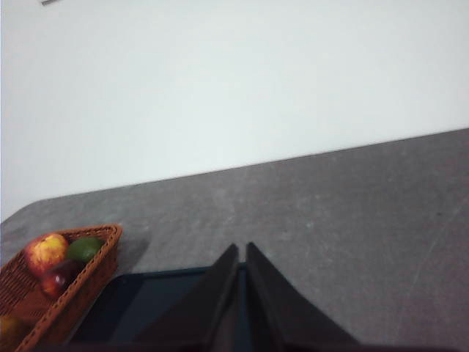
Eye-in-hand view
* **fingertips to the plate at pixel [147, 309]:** 39.5 cm
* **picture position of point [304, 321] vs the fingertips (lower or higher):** lower
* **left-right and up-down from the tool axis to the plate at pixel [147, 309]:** left by 12.9 cm and down by 26.9 cm
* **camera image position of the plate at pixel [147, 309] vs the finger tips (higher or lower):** lower
